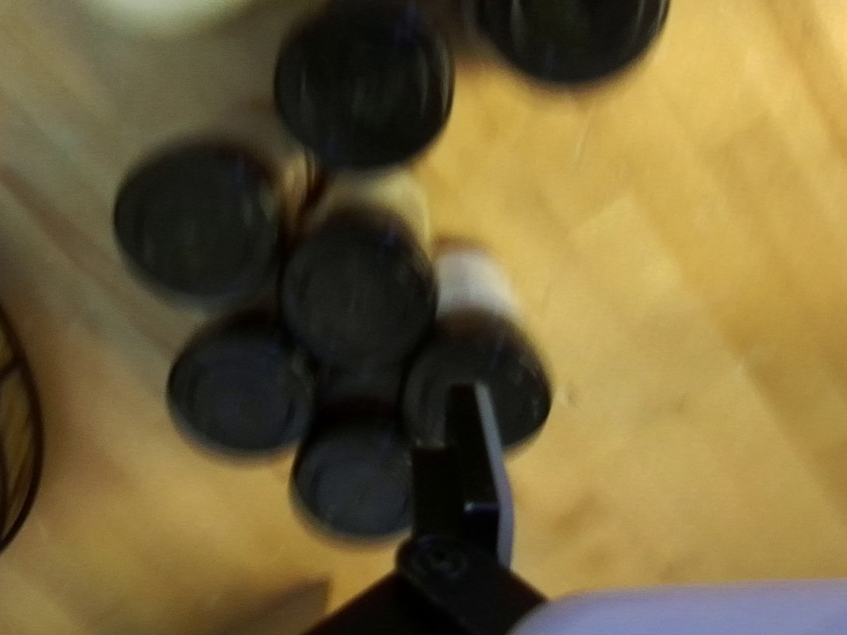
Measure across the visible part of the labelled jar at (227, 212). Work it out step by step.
True size ≈ 4.2 cm
Edge pixels: (129, 175), (282, 234)
Size in the image = √((282 − 129)² + (234 − 175)²) = 164 px
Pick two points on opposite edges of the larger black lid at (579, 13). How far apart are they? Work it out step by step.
True size ≈ 4.5 cm
Edge pixels: (477, 13), (666, 13)
Size in the image = 666 − 477 = 189 px
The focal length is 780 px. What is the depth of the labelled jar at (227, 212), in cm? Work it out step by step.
Distance = focal length × true size / size in the image = 780 × 4.2 / 164 = 20.0 cm
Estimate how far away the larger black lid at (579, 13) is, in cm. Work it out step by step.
Distance = focal length × true size / size in the image = 780 × 4.5 / 189 = 18.6 cm
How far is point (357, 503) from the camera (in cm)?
23.7
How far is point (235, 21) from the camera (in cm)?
28.2
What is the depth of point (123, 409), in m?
0.347
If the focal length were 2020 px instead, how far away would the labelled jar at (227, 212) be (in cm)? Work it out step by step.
Distance = focal length × true size / size in the image = 2020 × 4.2 / 164 = 51.7 cm
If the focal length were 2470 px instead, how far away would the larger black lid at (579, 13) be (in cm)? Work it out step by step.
Distance = focal length × true size / size in the image = 2470 × 4.5 / 189 = 58.8 cm
